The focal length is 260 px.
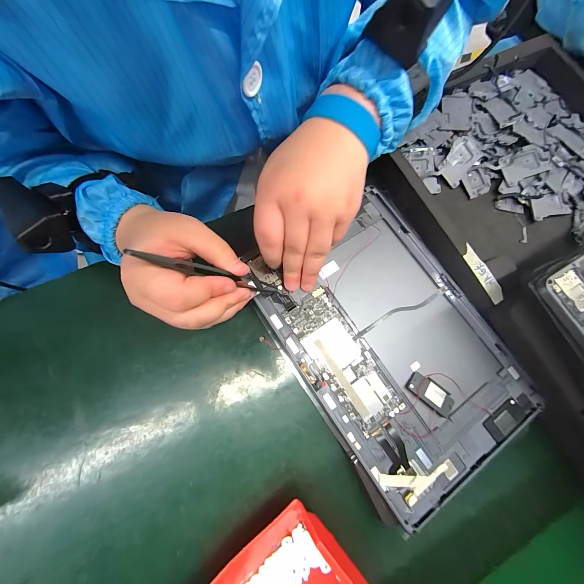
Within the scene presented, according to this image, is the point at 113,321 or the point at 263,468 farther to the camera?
the point at 113,321

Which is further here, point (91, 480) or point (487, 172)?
point (487, 172)

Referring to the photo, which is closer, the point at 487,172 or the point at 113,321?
the point at 113,321

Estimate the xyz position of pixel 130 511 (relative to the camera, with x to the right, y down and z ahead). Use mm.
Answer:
(-128, 174, 206)

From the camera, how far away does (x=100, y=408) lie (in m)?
0.224

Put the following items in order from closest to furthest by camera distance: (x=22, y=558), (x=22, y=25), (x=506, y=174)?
(x=22, y=25) → (x=22, y=558) → (x=506, y=174)

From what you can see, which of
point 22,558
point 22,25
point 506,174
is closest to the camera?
point 22,25

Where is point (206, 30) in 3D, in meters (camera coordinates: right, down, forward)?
(-0.048, -0.147, 0.146)

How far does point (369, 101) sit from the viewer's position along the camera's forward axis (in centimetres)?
17.9

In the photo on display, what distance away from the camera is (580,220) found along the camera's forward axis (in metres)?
0.281

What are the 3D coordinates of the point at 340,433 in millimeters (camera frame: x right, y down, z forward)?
(40, 115, 211)

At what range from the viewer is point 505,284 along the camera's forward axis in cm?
23.3

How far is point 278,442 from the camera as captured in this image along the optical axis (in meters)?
0.227

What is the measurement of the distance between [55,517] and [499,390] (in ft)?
1.242

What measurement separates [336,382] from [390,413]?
0.168 feet

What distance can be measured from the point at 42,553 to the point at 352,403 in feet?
0.852

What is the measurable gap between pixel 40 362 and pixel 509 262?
441 millimetres

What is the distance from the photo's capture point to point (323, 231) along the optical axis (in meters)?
0.191

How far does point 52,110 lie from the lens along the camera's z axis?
0.189 metres

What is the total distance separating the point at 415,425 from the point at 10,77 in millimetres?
364

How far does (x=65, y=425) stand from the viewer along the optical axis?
21.8 centimetres

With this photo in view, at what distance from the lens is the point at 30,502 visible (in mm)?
200

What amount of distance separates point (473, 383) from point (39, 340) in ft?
1.275
